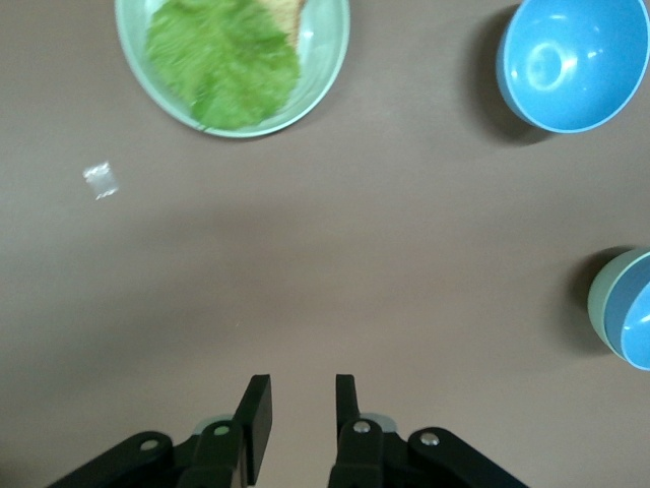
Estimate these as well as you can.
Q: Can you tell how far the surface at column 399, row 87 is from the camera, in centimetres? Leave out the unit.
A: 38.9
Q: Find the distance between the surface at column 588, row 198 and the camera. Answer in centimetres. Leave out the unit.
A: 42.9
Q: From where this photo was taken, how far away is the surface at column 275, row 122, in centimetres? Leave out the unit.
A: 36.7
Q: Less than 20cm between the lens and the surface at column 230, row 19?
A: nope
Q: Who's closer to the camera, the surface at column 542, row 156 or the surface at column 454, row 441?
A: surface at column 454, row 441
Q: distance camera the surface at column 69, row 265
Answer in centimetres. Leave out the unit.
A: 40.4
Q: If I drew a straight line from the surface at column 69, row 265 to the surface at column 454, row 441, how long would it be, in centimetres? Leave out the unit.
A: 42.5
